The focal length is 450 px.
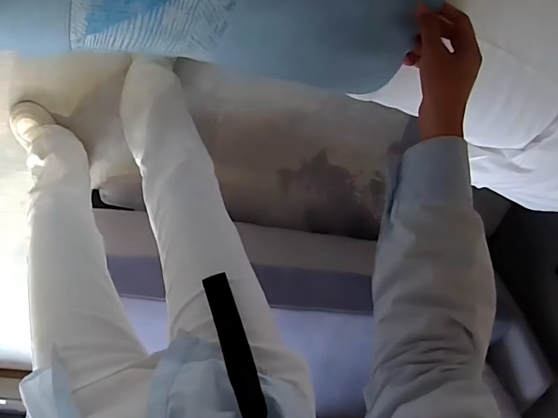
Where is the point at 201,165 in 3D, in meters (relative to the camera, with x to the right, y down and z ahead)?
(-0.127, -0.073, 0.741)

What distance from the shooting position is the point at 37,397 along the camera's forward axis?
0.44 metres

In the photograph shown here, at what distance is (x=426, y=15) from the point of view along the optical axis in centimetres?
40.8

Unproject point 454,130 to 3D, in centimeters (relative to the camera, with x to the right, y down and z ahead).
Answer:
(16.3, -7.3, 38.2)

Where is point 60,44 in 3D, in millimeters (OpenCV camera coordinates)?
(-196, -168, 380)

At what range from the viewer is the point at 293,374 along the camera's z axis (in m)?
0.49

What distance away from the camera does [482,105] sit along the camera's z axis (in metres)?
0.56

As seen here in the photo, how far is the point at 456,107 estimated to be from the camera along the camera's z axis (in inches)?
15.26

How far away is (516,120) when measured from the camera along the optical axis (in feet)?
1.88

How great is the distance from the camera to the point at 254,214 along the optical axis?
1389 mm

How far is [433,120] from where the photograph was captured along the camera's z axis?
15.09 inches

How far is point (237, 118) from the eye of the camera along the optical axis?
45.66 inches
